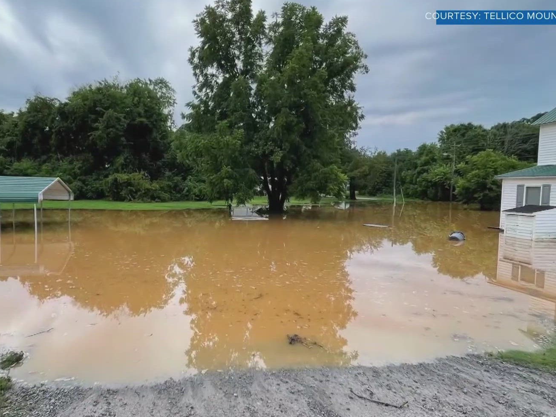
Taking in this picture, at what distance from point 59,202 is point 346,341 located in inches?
1056

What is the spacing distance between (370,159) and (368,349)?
143ft

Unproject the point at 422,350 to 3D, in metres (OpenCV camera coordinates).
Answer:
(1.77, 1.76, 4.91)

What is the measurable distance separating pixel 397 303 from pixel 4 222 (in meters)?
17.8

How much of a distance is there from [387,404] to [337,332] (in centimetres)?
195

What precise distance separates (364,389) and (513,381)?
1.54m

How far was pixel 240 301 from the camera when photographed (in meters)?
6.74

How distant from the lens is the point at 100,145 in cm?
3117

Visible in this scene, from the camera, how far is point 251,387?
3.78 m

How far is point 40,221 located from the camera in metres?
16.8

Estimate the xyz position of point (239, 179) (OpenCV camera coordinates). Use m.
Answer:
(-2.03, -1.50, 19.44)

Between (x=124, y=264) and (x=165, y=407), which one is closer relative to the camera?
(x=165, y=407)

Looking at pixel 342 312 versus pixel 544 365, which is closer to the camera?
pixel 544 365

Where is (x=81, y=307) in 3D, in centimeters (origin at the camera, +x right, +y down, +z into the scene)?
(-336, 169, 610)

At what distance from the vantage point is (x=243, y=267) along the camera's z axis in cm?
952

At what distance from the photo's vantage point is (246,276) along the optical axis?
8616mm

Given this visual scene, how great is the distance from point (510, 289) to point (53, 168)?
34.1 metres

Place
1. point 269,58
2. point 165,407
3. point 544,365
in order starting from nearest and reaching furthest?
point 165,407 → point 544,365 → point 269,58

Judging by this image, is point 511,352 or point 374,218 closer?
point 511,352

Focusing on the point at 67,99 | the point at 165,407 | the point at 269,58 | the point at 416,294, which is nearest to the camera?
the point at 165,407

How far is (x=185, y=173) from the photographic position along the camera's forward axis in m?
35.5

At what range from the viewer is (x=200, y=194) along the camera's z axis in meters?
31.8

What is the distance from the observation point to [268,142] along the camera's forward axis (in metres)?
20.0
